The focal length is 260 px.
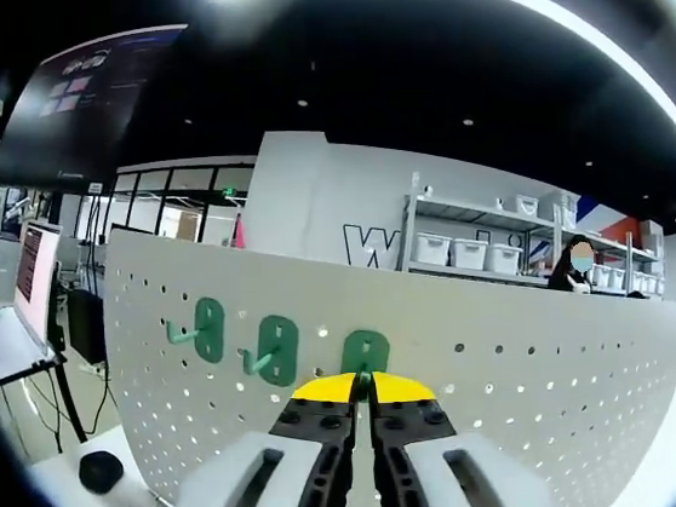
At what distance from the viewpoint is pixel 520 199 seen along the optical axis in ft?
6.485

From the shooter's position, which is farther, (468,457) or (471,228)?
(471,228)

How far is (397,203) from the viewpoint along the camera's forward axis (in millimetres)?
2639

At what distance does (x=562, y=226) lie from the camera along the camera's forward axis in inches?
70.36

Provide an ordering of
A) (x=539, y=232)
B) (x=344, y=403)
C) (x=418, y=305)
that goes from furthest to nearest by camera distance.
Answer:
(x=539, y=232)
(x=418, y=305)
(x=344, y=403)

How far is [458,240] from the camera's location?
197.0 cm

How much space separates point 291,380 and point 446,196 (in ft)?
9.199

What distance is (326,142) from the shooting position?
2.809 m

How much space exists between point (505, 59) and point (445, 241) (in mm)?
1662

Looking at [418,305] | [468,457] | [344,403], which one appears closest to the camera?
[468,457]

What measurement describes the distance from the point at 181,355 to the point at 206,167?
4.252 metres

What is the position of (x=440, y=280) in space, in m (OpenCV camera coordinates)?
(0.054, 0.014, 0.128)

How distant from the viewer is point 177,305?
157mm

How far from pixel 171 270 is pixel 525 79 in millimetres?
2509

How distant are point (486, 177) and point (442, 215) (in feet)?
2.830

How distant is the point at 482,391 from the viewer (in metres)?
0.117

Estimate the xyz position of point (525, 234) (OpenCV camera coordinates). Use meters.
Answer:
(2.166, -0.229, 2.399)

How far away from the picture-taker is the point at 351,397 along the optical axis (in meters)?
0.086

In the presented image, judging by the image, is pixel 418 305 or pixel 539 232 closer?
pixel 418 305

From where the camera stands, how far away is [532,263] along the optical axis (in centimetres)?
225.6

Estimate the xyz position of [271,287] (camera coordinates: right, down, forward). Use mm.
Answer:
(-38, 19, 144)

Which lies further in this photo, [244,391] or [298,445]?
[244,391]

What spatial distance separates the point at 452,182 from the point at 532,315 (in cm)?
284.6
